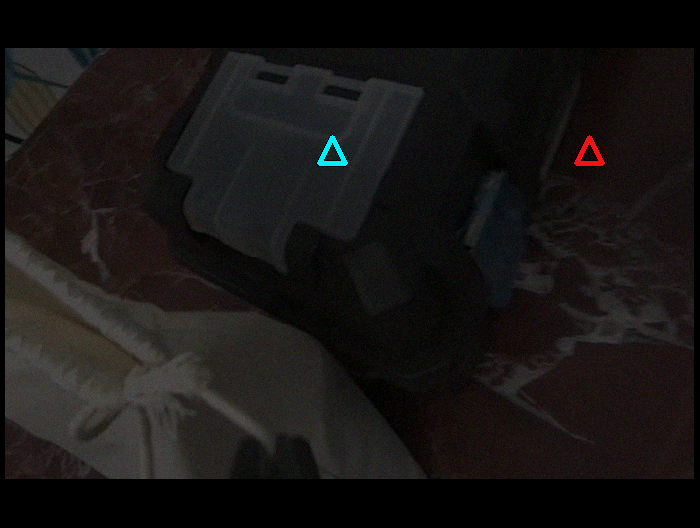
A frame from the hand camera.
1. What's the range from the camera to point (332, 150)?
~27.6 cm
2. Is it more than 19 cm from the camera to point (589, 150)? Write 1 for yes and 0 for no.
1
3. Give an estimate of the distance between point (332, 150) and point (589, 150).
~24.5 cm
